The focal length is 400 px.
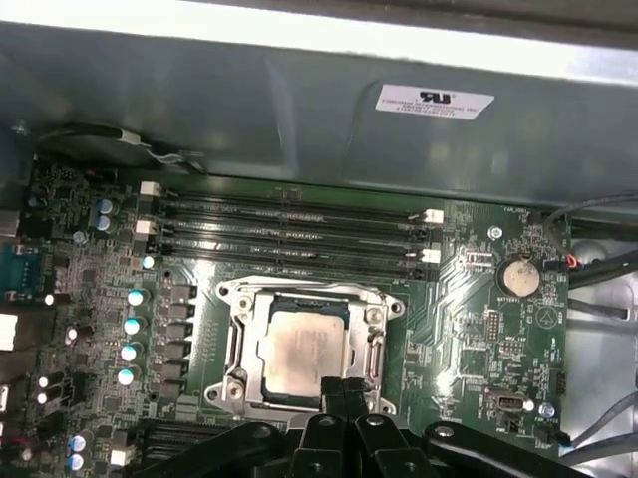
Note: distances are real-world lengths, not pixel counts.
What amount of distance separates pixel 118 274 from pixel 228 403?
0.303 feet

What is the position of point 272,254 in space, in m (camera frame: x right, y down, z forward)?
(-0.024, 0.006, 0.216)

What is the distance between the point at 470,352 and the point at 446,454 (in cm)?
12.3

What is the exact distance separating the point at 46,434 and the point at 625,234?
0.338 meters

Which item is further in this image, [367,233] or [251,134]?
[367,233]

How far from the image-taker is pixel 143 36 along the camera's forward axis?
0.238 ft

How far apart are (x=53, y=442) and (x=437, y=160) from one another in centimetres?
24.0

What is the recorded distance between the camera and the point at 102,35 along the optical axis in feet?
0.244

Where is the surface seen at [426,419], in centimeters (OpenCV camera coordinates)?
(5.9, 9.5, 21.3)

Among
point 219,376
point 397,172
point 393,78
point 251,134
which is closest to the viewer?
point 393,78

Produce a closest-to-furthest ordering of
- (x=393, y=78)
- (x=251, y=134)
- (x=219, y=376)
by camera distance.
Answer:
(x=393, y=78)
(x=251, y=134)
(x=219, y=376)

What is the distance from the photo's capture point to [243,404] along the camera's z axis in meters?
0.209

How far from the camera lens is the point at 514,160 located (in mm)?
154

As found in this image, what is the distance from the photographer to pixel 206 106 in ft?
0.442

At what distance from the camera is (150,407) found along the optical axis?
0.210 meters

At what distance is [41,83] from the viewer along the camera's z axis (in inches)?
5.06

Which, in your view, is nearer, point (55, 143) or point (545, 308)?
point (55, 143)

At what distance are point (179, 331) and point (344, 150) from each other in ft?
0.414

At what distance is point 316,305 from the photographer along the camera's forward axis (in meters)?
0.211

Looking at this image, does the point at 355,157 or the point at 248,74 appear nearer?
the point at 248,74

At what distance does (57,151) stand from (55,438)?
0.491 feet

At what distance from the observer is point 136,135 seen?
0.178m

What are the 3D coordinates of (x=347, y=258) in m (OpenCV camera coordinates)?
(0.017, 0.008, 0.216)
